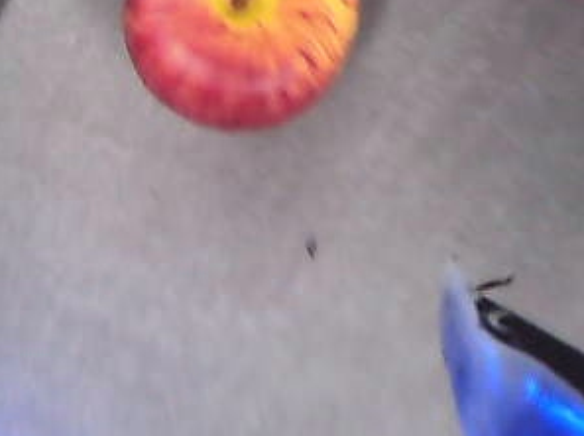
The red apple at pixel (240, 10) — depth?
A) 43.9 centimetres
B) 24.9 centimetres
B)
Is point (284, 126) less than 60 centimetres from the camera?
A) Yes
B) No
A)
Judging from the image, how far is the red apple at pixel (240, 10) from point (18, 403)?
A) 15.5 centimetres
B) 8.4 centimetres
A)
Estimate the distance between the camera and point (429, 148).
A) 15.6 centimetres
B) 32.1 centimetres
C) 136.1 centimetres
D) 66.1 centimetres
B)
distance from camera to point (415, 279)?
A) 61.7 centimetres
B) 32.2 centimetres
B)
